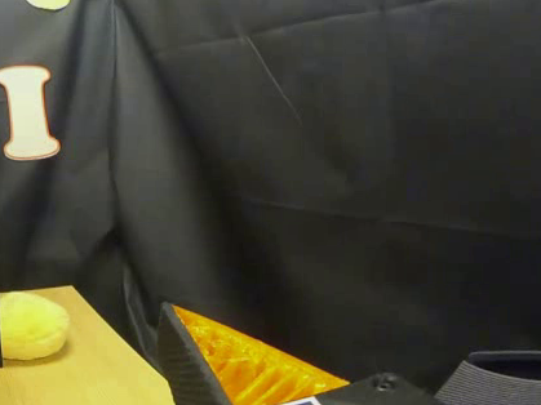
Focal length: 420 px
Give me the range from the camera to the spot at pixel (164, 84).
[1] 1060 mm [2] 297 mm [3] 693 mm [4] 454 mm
1

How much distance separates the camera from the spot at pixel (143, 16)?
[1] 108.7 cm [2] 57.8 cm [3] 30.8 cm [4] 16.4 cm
1

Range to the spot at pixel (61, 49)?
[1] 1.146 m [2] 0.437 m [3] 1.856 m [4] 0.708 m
1

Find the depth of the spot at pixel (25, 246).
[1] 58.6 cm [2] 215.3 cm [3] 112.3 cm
3

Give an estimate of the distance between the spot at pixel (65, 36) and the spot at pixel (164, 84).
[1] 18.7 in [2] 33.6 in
1

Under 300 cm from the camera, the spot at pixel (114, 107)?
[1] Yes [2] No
1

